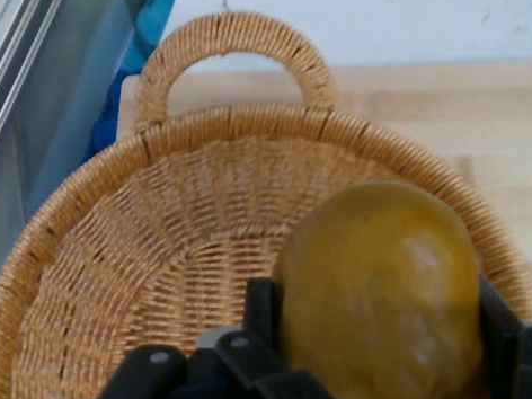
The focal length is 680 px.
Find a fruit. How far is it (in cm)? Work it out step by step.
Pixel: (384, 294)
Edges: (279, 307), (479, 295)
Span in the image = sqrt((479 - 279)^2 + (307 - 295)^2) = 200 px
Actual span ≈ 4.7 cm
Depth = focal length * actual span / span in the image = 680 * 4.7 / 200 = 16.0 cm
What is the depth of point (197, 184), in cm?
40.4
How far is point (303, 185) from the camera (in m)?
0.403
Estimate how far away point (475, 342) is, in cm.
15.6
